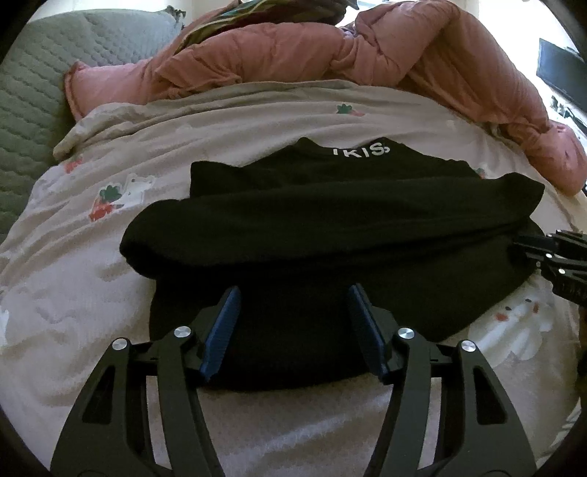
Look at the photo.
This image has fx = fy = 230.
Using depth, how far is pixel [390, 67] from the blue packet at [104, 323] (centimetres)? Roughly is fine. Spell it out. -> blue packet not found
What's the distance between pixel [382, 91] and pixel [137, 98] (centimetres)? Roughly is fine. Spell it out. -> sixty-one centimetres
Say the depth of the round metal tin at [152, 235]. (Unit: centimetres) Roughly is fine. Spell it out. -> not in frame
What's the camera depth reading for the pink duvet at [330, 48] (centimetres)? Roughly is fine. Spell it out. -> forty centimetres
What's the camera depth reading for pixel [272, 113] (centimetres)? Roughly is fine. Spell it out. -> thirty-seven centimetres
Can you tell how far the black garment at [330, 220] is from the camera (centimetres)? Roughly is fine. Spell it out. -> fifteen centimetres
